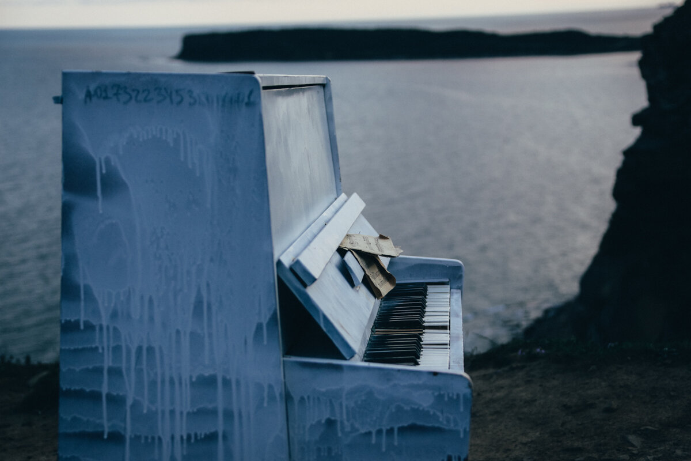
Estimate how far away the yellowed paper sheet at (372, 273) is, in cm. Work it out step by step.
Edge pixels: (353, 249), (380, 299)
Actual size ≈ 32.6 cm
Apparent size = √((380 − 353)² + (299 − 249)²) = 57 px
Focal length ≈ 620 px
Depth = focal length × actual size / apparent size = 620 × 32.6 / 57 = 354.6 cm
